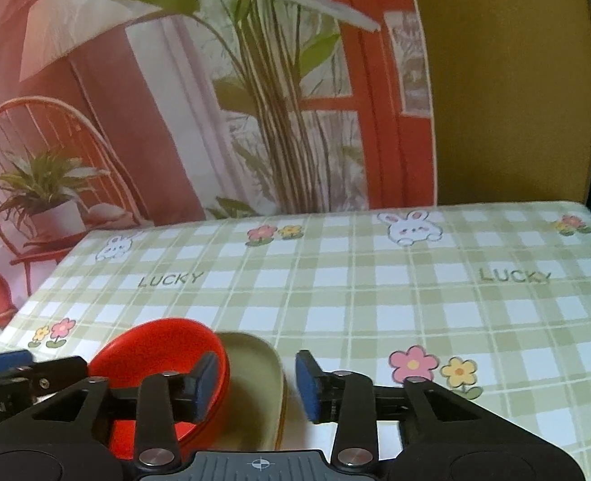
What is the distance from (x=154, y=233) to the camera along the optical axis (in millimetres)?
539

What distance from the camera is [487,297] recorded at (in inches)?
11.74

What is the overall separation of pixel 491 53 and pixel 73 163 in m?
0.735

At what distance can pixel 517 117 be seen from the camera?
425mm

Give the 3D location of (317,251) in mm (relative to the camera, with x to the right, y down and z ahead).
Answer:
(27, 13, 415)

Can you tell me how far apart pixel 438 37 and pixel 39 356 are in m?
0.700

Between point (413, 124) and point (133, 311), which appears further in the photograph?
point (413, 124)

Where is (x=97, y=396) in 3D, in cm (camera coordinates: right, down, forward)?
(-5.0, 3.9, 6.7)

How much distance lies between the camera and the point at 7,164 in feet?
1.609

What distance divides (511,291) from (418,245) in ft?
0.426

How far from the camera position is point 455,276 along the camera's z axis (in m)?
0.333

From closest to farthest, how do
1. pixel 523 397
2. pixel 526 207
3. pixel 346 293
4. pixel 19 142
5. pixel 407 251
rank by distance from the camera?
pixel 523 397 → pixel 346 293 → pixel 407 251 → pixel 526 207 → pixel 19 142

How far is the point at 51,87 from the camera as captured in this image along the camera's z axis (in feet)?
1.351

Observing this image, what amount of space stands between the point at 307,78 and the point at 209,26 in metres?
0.155

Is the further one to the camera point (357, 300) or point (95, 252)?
point (95, 252)

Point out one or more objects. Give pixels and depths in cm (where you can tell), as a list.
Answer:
- checked tablecloth (362, 288): 34.5 cm
- beige plate (255, 388)

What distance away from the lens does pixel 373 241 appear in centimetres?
41.4

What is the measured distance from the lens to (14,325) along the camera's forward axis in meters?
0.390
